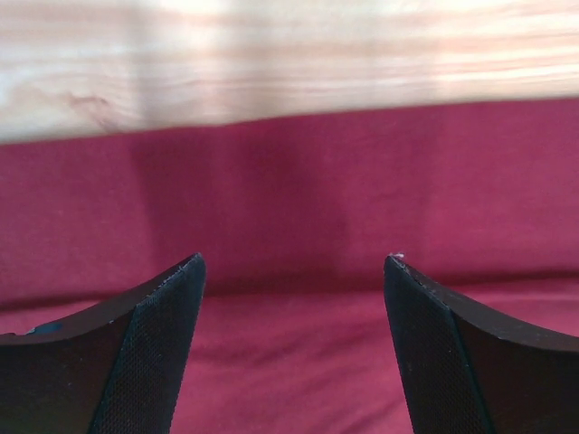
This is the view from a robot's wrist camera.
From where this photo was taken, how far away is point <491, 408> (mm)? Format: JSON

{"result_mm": 68}

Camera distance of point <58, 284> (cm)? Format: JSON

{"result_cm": 16.5}

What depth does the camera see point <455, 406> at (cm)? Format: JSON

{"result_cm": 8.2}

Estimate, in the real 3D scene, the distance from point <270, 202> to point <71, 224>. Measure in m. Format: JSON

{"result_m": 0.091}

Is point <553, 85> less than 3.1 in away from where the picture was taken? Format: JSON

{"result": false}

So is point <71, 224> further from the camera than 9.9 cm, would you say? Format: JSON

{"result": true}

